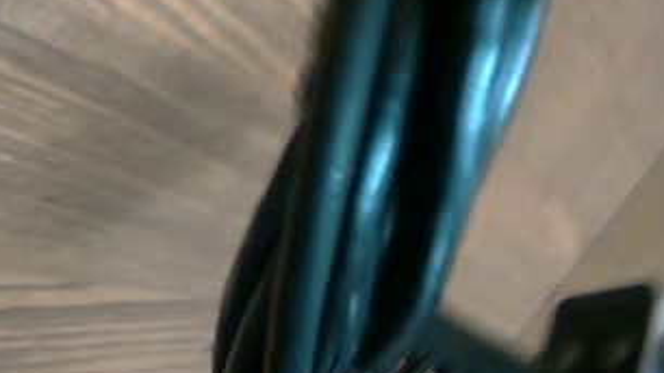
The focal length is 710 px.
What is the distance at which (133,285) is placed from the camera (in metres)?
0.328

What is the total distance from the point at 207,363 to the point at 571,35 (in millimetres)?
332

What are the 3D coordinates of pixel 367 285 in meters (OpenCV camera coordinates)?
(0.004, 0.012, 0.088)

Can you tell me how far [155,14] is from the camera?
251mm

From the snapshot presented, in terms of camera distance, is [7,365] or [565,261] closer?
[7,365]

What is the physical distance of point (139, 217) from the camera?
30.6 centimetres

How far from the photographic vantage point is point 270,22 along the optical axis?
0.293m

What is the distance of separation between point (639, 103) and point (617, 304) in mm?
548

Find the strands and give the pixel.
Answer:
[369,187]

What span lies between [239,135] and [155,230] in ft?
0.192

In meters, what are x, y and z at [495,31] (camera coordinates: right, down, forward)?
(0.017, -0.017, 0.077)

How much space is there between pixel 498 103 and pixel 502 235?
582mm

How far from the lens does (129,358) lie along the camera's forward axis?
1.182 ft

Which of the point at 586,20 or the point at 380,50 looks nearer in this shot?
the point at 380,50

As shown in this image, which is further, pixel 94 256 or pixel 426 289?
pixel 94 256

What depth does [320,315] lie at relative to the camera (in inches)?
3.33

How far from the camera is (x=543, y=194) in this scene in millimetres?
658

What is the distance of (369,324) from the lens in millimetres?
90
